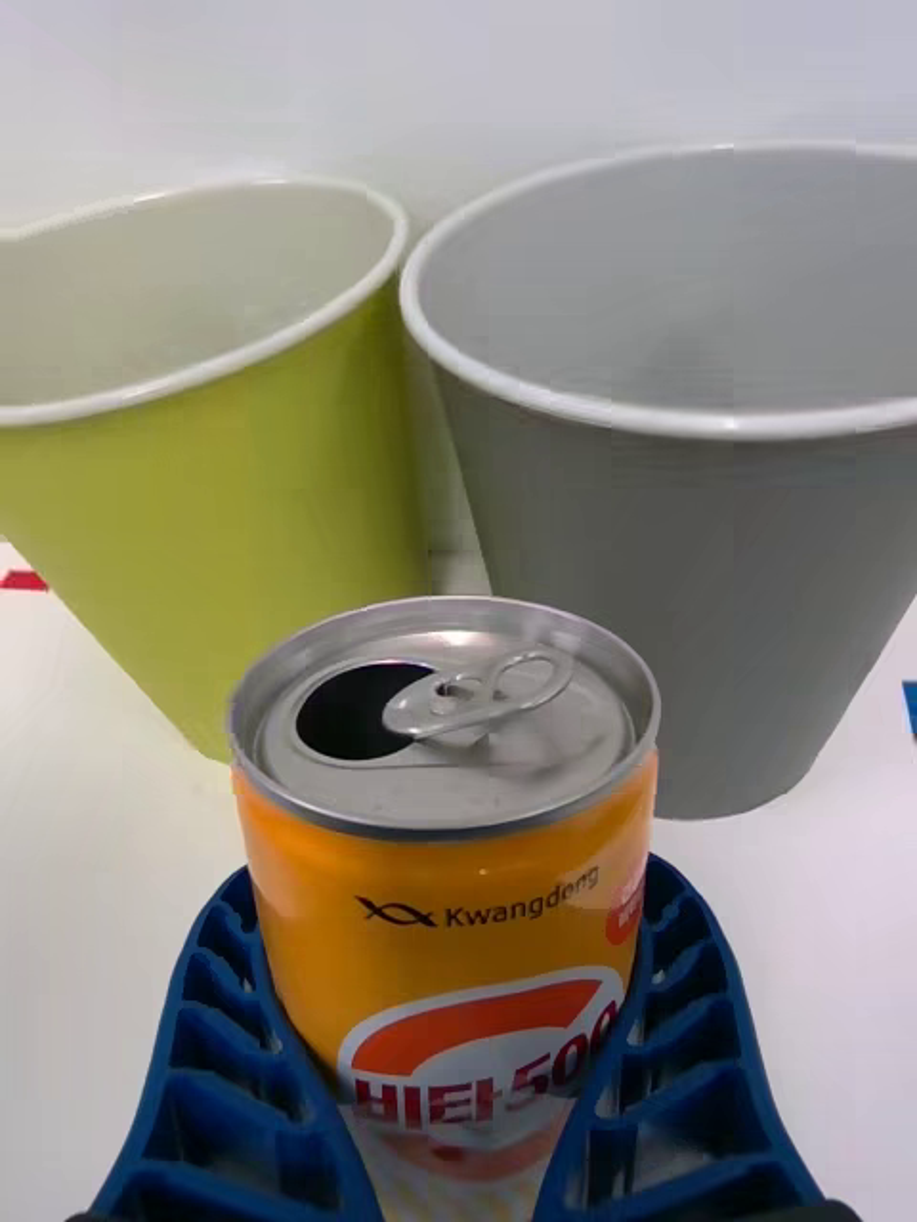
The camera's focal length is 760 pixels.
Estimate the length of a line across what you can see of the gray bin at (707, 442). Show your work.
True size ~ 28.7 cm
Opposite edges: (658, 153), (658, 814)
Apparent size = 814 - 153 = 661 px
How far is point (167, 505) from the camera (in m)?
0.251
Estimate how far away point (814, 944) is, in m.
0.308
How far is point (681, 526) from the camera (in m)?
0.203
